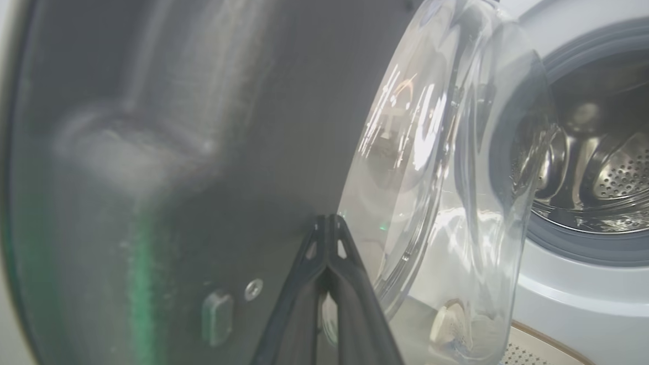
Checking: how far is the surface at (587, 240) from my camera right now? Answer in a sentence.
From the viewpoint of this photo, the surface at (587, 240) is 385 mm away.
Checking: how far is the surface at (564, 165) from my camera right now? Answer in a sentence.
From the viewpoint of this photo, the surface at (564, 165) is 378 mm away.
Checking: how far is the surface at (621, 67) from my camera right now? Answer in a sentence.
From the viewpoint of this photo, the surface at (621, 67) is 288 mm away.
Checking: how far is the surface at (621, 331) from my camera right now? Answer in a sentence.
From the viewpoint of this photo, the surface at (621, 331) is 381 mm away.
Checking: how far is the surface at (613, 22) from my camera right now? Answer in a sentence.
From the viewpoint of this photo, the surface at (613, 22) is 264 mm away.
